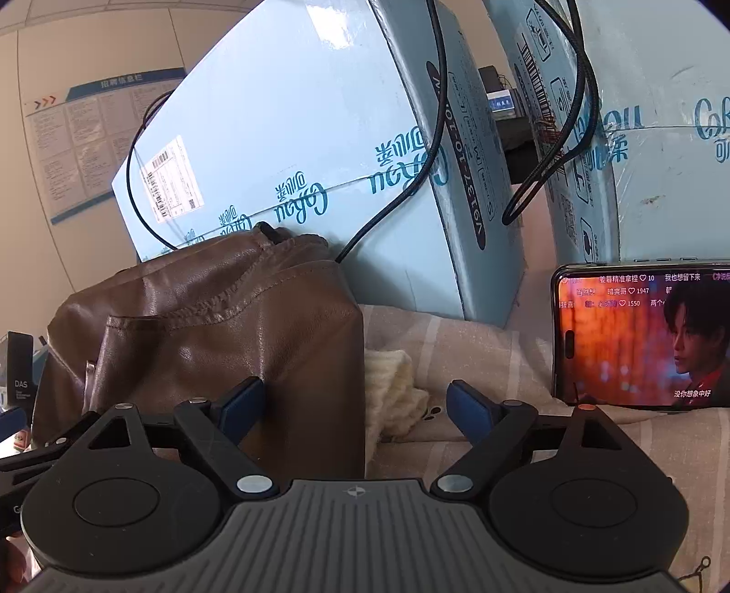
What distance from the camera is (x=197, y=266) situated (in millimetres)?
208

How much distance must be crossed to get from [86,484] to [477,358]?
167 millimetres

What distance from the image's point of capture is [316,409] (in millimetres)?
129

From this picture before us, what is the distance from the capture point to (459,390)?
119mm

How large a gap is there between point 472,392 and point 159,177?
356 mm

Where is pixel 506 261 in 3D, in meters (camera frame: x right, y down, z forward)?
(0.118, -0.033, 0.244)

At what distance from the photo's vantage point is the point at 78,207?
1.288m

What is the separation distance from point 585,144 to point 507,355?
11.1cm

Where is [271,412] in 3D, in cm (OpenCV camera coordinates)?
(-3.4, 4.5, 13.3)

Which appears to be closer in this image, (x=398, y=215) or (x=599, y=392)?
(x=599, y=392)

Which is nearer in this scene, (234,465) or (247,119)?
(234,465)

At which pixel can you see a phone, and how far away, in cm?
(639,338), 11.3 cm

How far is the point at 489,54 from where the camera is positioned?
2.579 meters

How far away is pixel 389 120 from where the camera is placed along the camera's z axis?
0.152 meters

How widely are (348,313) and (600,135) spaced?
0.138 meters

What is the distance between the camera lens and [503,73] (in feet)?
8.453

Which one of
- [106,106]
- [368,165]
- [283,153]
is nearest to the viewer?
[368,165]

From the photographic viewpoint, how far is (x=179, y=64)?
66.39 inches
